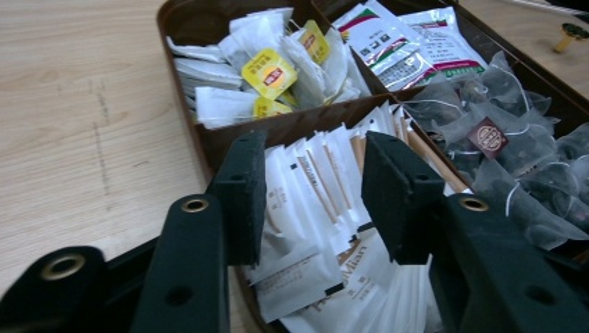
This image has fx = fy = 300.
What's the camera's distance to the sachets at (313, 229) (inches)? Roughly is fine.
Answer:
6
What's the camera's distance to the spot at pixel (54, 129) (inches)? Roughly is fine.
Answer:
8
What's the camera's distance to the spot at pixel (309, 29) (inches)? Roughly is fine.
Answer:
9
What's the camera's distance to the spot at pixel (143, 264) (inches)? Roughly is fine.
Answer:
3
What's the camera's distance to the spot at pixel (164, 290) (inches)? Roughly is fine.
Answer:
2
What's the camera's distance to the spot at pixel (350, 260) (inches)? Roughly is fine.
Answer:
6
